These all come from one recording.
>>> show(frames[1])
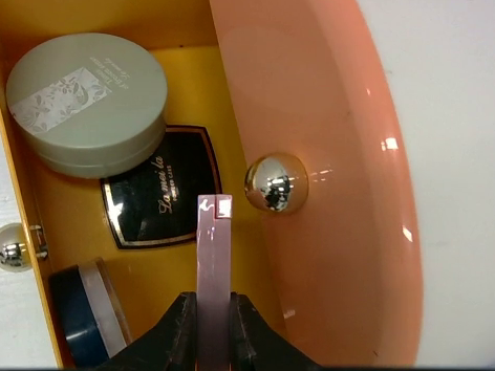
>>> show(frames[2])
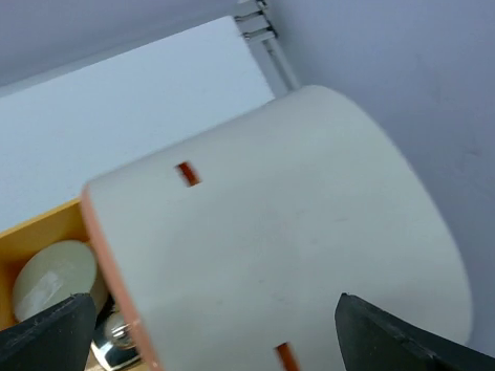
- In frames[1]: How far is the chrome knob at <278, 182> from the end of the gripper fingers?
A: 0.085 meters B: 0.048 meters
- B
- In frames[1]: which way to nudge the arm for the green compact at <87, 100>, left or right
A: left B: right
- A
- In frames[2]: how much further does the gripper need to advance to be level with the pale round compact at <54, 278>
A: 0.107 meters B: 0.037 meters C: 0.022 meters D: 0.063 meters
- A
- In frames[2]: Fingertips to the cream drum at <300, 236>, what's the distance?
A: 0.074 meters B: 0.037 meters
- A
